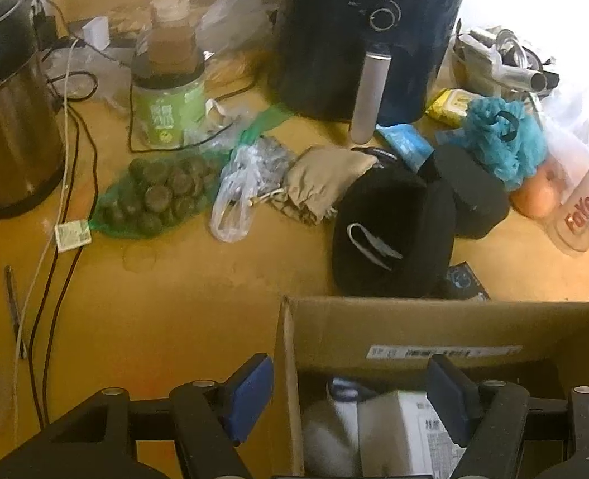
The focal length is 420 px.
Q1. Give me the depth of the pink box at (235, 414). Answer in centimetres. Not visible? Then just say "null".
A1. null

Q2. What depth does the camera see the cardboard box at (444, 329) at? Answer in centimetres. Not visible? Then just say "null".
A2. 26.5

